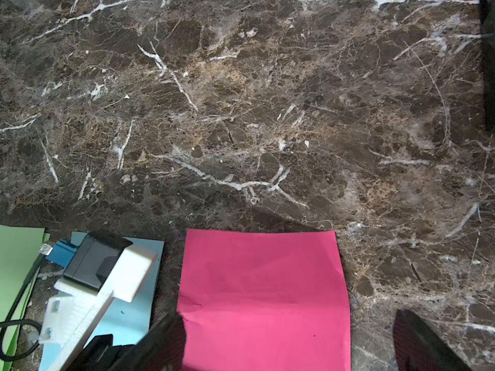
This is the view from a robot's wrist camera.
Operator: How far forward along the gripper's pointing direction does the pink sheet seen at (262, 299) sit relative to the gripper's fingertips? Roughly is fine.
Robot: It's 5 in.
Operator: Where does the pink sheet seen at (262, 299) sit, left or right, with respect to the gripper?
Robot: Going by the photo, left.
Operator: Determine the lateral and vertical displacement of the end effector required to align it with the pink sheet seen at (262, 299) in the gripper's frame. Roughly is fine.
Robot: You'd move 1 in to the left and 5 in down.
